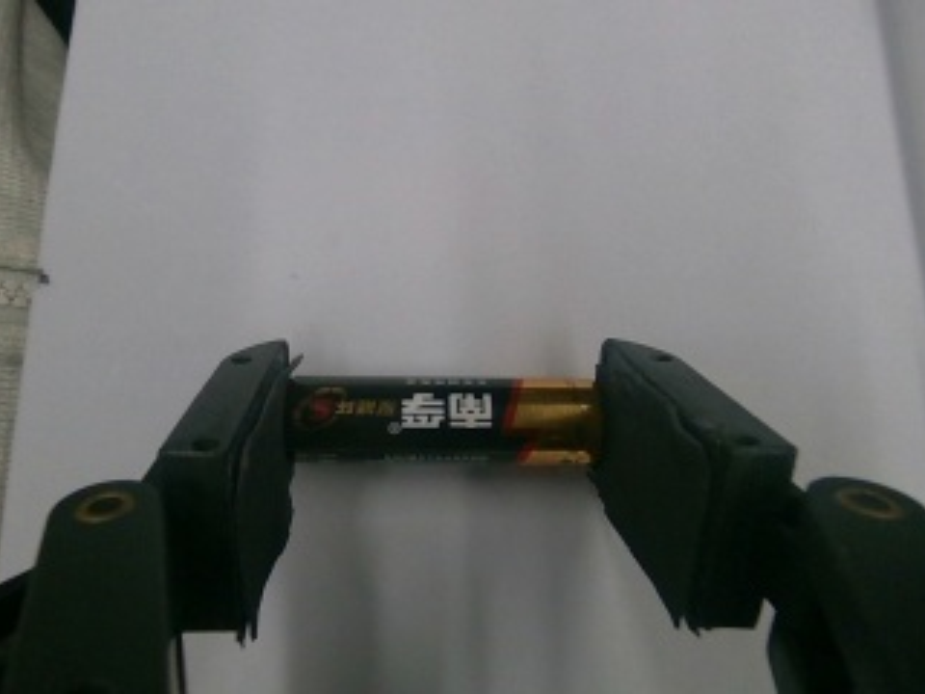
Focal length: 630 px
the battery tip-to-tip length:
0.04 metres
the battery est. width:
0.01 metres
